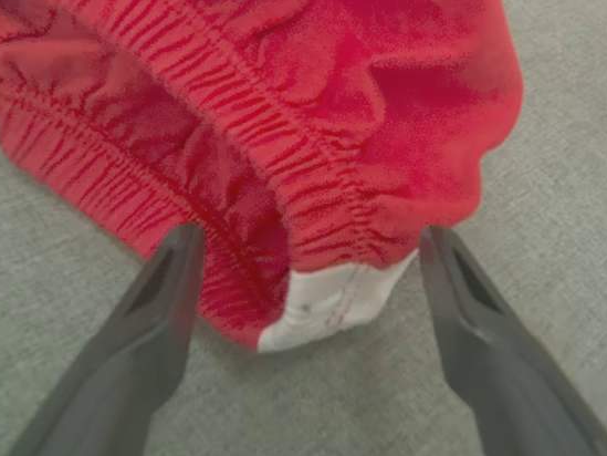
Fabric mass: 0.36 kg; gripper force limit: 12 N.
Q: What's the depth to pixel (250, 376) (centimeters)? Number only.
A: 11.5
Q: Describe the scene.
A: A crumpled red garment with a gathered, elastic-looking band and a white patch lies on a plain grey surface. Two dark, blurry gripper fingers reach in from the bottom corners, on either side of the white part.
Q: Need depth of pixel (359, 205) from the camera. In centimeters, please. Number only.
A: 10.8
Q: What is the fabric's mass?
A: 0.36 kg
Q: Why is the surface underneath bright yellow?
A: It isn't yellow; the surface is grey.
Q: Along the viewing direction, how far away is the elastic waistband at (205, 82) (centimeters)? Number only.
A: 10.4
